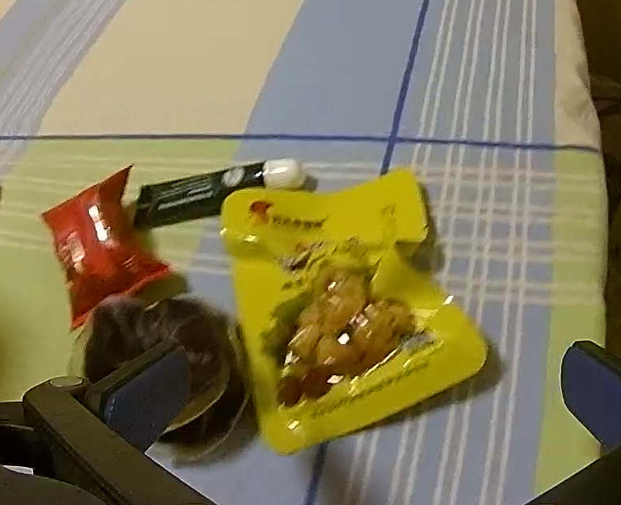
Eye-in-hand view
**What distance separates the spot at (266, 474) from the spot at (307, 124) in cm? No need to be exact. Just the number.**
17

**What distance separates the spot at (581, 154) from the spot at (254, 23) in cm? No need to be exact. Just the number.**
21

**What distance separates the spot at (399, 56) from the spot at (610, 59) in cm? No need to be exact. Just the number.**
57

